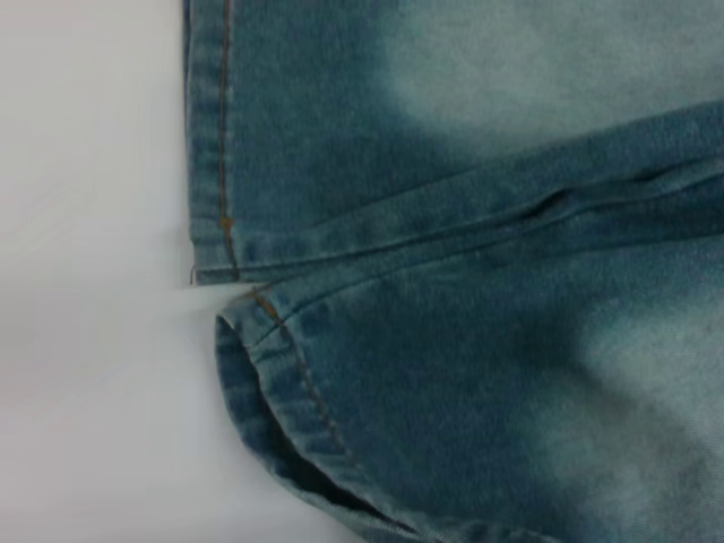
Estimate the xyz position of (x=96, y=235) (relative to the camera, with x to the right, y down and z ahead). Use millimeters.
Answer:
(-103, -16, 277)

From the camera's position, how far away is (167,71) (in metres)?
0.297

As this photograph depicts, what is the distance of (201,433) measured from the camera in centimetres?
25.4

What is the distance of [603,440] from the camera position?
0.772ft

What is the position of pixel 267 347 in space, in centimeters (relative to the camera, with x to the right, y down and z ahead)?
(-3.1, 2.6, 24.5)

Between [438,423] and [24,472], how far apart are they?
0.497 feet

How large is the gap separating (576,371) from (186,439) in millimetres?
141

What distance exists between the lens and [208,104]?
0.947 ft

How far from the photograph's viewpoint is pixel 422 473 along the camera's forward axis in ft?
0.789

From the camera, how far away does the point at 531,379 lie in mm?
242

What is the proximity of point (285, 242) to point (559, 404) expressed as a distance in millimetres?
113

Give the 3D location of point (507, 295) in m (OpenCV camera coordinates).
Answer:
(0.053, 0.007, 0.240)

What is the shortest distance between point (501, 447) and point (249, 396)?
92 mm

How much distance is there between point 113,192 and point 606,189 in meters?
0.191

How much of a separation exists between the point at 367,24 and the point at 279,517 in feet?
0.661

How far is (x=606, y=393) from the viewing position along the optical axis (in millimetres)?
234

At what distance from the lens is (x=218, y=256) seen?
26.5 cm

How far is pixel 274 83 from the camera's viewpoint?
289mm
